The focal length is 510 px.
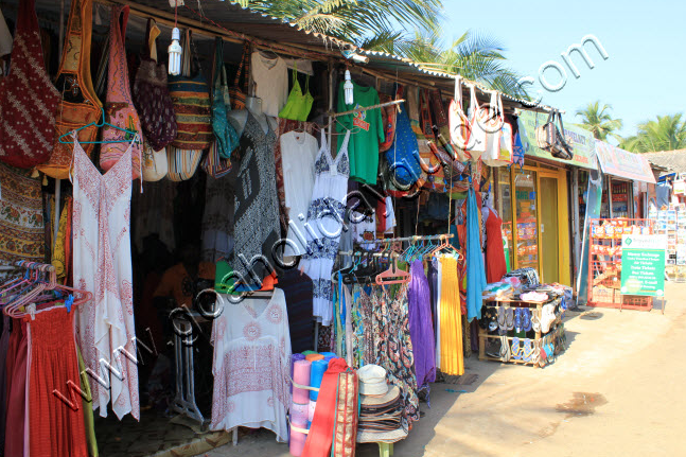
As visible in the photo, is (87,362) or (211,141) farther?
(211,141)

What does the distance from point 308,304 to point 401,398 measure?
1064mm

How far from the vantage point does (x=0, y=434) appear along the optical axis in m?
2.82

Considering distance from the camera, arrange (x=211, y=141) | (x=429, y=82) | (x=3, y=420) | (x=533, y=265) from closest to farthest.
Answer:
(x=3, y=420) → (x=211, y=141) → (x=429, y=82) → (x=533, y=265)

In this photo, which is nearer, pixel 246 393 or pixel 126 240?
pixel 126 240

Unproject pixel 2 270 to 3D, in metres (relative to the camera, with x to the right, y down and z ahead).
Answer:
(-1.98, 0.25, 2.99)

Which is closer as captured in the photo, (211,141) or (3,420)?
(3,420)

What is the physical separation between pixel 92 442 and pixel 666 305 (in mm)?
11051

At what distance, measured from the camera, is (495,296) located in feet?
21.0

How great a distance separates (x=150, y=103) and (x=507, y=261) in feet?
20.2

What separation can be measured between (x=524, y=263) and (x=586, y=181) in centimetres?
336

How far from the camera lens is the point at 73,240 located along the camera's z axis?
2991 mm

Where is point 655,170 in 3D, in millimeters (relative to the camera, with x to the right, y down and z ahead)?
(9593, -1788, 15655)

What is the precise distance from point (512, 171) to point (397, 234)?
3623mm

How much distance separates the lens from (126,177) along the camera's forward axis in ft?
10.3

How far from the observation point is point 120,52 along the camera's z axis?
10.4ft

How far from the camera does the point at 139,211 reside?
17.0 feet

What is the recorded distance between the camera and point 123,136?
3.13 meters

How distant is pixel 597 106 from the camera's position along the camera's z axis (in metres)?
34.0

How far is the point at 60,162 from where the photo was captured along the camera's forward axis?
9.79 ft

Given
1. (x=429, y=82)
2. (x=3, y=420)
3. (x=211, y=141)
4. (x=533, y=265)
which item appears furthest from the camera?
(x=533, y=265)

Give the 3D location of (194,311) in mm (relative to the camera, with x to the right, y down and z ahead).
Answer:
(-1310, 730, 4533)

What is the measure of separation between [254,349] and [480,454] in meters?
1.96
